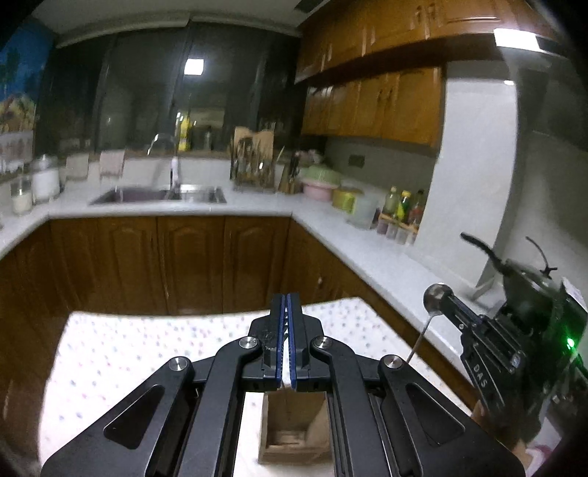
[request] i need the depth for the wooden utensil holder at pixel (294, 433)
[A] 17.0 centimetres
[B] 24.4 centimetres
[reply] [B]
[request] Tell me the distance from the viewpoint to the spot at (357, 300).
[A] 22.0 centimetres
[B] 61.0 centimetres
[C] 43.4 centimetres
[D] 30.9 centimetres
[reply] [B]
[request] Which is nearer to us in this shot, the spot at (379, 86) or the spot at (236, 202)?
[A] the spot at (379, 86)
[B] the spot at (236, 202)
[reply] [A]
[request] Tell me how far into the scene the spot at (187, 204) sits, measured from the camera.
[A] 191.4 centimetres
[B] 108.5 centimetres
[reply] [B]
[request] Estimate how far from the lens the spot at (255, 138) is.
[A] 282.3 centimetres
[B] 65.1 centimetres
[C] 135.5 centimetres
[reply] [C]
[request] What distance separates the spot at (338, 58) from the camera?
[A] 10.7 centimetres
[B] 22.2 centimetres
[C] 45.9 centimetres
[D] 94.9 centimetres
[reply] [D]
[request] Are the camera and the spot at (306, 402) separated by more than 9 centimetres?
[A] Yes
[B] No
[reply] [A]
